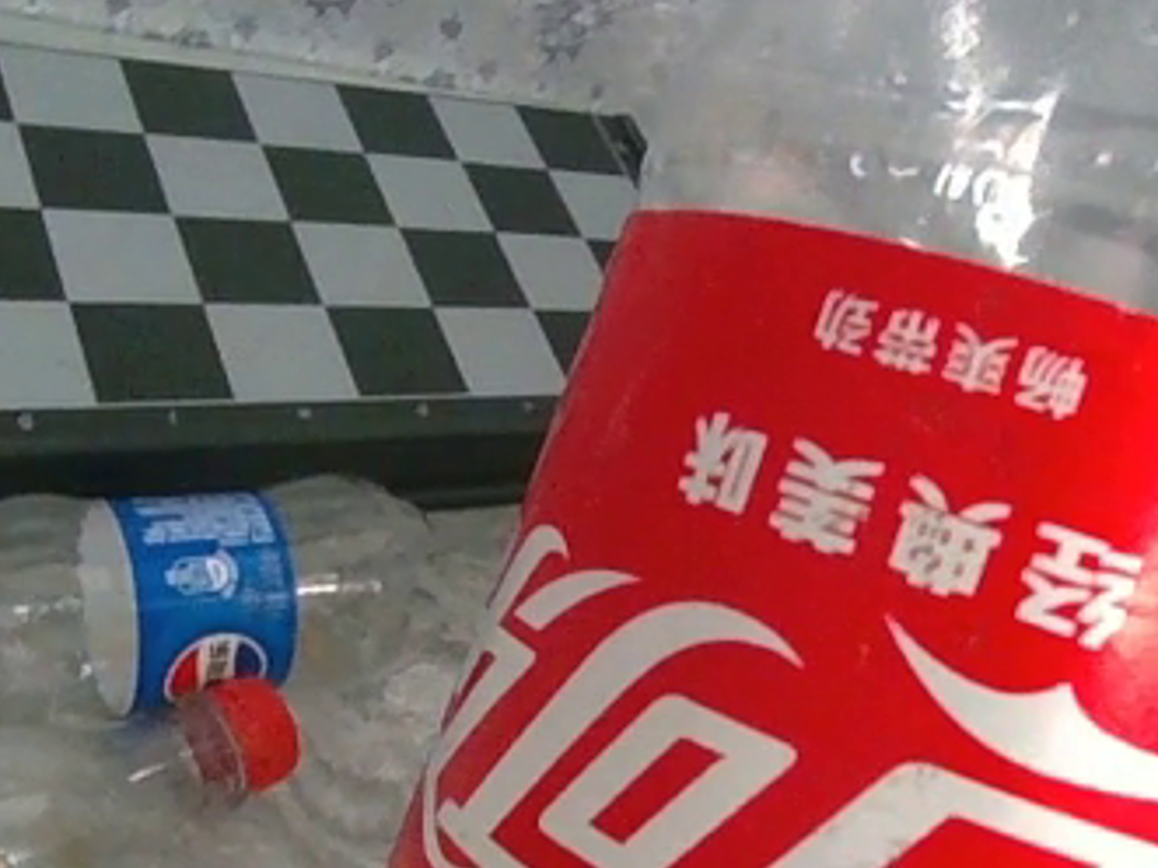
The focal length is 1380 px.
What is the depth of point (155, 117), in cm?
47.1
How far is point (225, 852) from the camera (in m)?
0.37
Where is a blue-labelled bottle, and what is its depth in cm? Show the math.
Pixel: (54, 607)
Edge pixels: (97, 503), (111, 713)
Size in the image = sqrt((111 - 97)**2 + (713 - 503)**2) = 210 px
Physical size ~ 5.7 cm
Depth = focal length * physical size / size in the image = 1380 * 5.7 / 210 = 37.5 cm
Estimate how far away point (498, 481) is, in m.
0.48
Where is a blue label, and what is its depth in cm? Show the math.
Pixel: (211, 558)
Edge pixels: (197, 498), (219, 679)
Size in the image = sqrt((219 - 197)**2 + (679 - 498)**2) = 182 px
Physical size ~ 4.8 cm
Depth = focal length * physical size / size in the image = 1380 * 4.8 / 182 = 36.4 cm
